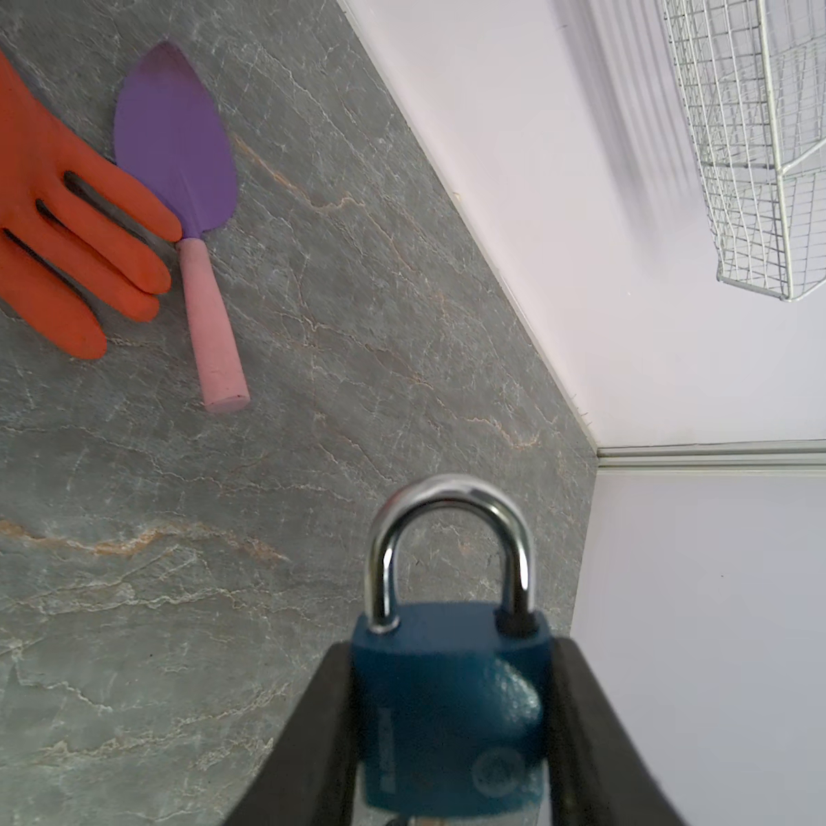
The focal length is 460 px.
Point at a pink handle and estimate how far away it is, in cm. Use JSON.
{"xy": [210, 325], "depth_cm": 28.0}
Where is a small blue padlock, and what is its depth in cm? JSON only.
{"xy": [453, 663], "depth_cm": 8.2}
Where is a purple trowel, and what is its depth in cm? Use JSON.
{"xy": [173, 147], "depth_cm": 29.0}
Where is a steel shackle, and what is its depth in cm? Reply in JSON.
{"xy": [458, 491], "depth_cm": 8.5}
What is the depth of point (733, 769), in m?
0.559
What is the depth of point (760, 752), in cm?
55.5
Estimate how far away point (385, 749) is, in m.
0.082
